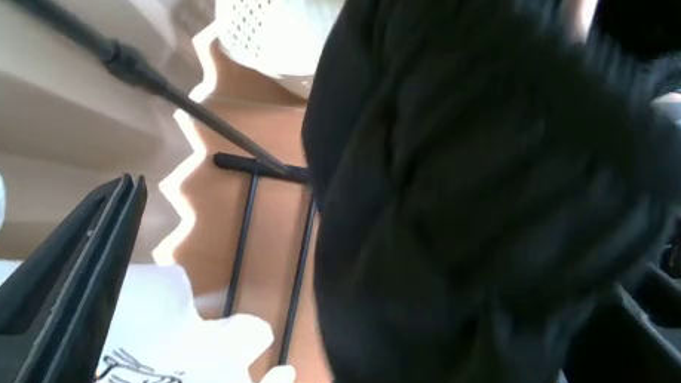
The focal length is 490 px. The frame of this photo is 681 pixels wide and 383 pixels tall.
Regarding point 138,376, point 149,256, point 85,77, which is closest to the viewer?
point 138,376

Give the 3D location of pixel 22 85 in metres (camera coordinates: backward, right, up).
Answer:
(-0.602, -0.429, 0.145)

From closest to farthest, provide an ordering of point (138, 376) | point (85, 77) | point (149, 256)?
point (138, 376) → point (85, 77) → point (149, 256)

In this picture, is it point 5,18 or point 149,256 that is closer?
point 5,18

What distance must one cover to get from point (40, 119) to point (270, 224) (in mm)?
639

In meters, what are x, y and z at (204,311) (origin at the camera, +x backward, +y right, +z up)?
(-1.212, -0.358, -0.312)

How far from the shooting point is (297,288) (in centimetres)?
119.5

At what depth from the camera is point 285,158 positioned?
1.223 meters

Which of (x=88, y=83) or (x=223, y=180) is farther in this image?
(x=223, y=180)

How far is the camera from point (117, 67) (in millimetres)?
400

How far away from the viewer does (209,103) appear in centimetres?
127.5

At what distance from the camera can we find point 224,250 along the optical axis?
1230mm

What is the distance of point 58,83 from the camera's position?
67.7 cm

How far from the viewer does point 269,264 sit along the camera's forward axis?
1213 mm

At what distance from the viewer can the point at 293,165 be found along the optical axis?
1.194 meters

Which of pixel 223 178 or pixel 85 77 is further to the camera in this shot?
pixel 223 178

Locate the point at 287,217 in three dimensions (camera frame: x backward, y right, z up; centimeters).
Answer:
(-121.8, -13.9, -6.5)

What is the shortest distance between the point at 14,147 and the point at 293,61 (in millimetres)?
614

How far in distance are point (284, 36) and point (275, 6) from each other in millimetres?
70

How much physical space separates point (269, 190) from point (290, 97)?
0.816 ft

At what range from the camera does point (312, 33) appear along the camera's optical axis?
1108 mm

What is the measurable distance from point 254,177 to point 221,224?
0.153m

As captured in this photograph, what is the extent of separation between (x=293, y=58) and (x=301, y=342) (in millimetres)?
686
